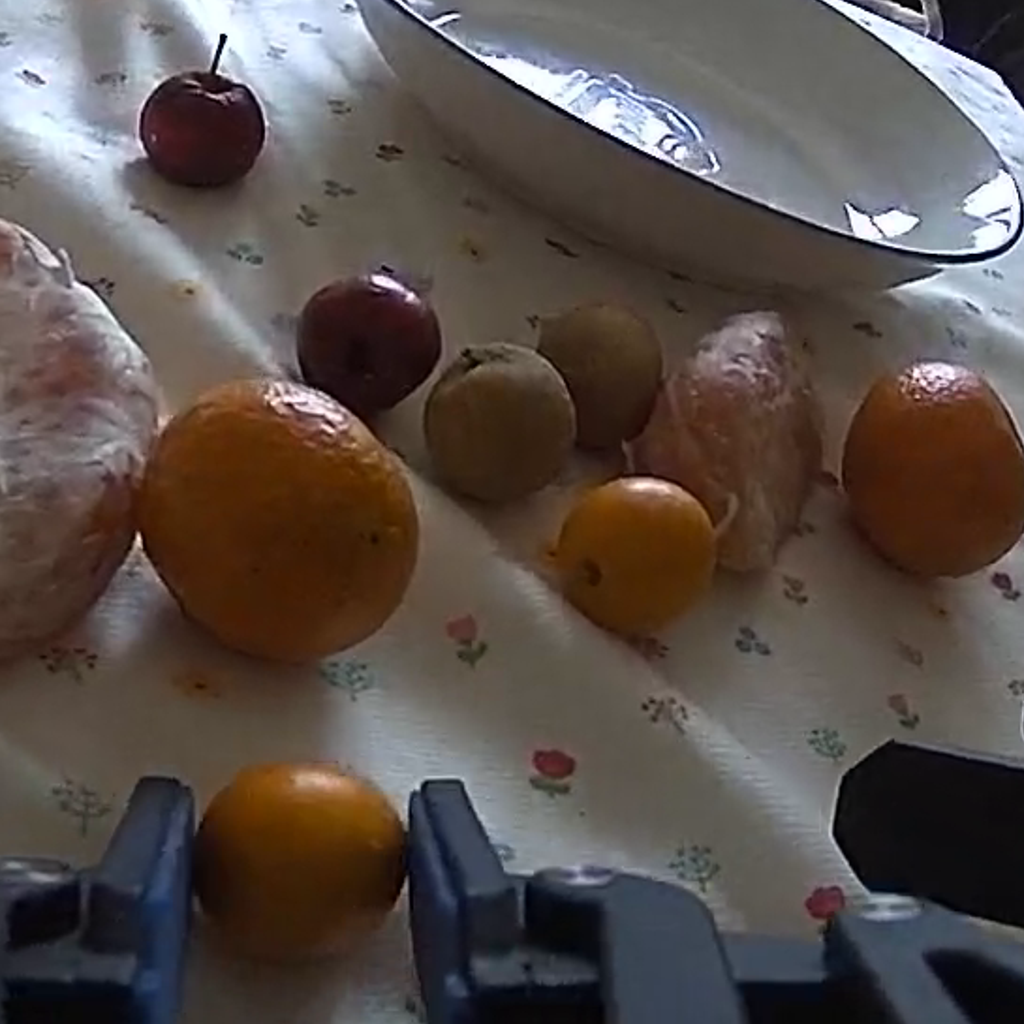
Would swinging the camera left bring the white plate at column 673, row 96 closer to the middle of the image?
no
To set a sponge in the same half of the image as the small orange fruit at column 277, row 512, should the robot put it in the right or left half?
left
